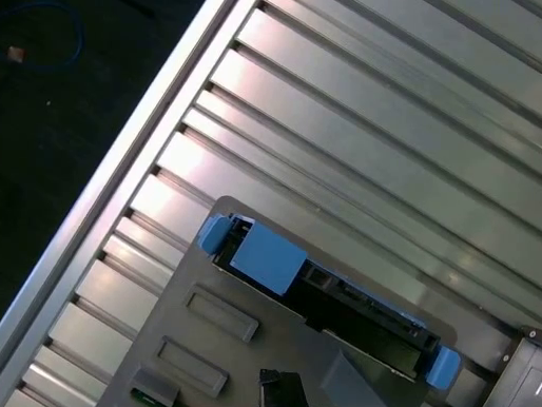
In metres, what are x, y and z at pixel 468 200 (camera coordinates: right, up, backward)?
(0.159, 0.002, -0.341)

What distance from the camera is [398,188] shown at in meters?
0.338

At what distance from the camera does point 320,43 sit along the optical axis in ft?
1.129

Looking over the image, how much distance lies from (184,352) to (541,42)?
14.88 inches

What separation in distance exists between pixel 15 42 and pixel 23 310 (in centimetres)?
111.6

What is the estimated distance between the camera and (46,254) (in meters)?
0.317

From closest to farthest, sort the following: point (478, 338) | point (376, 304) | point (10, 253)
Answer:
point (376, 304), point (478, 338), point (10, 253)

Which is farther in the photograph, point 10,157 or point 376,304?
point 10,157

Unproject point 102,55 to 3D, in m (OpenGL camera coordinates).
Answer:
(-0.469, 0.413, -1.158)

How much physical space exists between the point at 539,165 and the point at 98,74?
111.7 centimetres

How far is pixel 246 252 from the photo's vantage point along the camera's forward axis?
0.166 meters

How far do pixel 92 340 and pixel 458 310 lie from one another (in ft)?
0.953

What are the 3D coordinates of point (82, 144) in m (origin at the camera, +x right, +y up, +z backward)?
(-0.520, 0.162, -1.137)

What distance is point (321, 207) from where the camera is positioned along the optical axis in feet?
1.096

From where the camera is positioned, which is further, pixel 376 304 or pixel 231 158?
pixel 231 158

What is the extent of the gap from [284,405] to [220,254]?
0.068 metres

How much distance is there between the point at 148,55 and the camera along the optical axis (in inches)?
45.84

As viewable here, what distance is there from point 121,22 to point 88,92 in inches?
8.58

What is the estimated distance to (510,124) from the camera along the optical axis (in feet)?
1.137

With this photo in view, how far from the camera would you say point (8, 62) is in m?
1.140

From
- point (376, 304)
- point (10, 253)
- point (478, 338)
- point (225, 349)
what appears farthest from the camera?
point (10, 253)

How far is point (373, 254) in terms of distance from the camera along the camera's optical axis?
333 mm
